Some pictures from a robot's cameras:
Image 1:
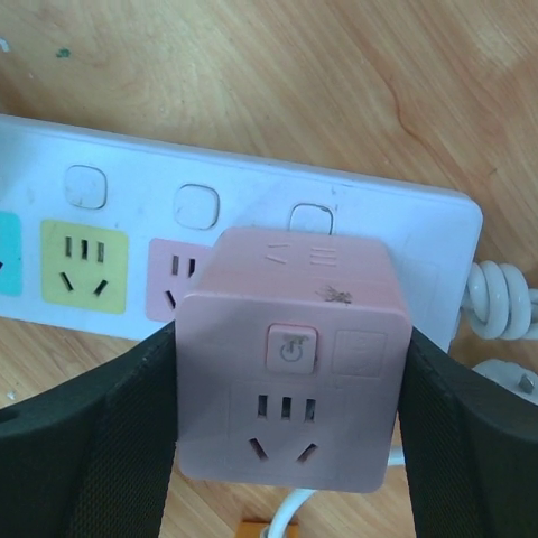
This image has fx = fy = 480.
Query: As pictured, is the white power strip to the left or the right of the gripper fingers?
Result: left
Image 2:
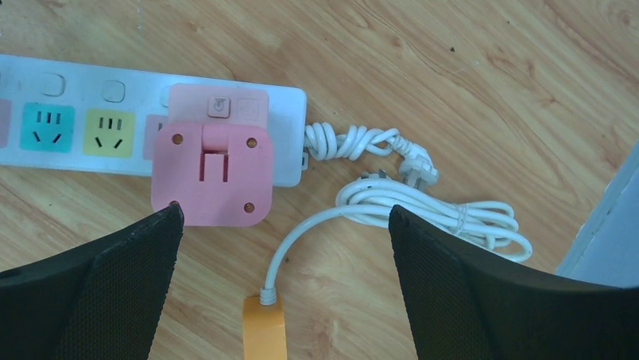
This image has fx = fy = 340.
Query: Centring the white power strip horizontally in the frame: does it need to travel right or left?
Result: right
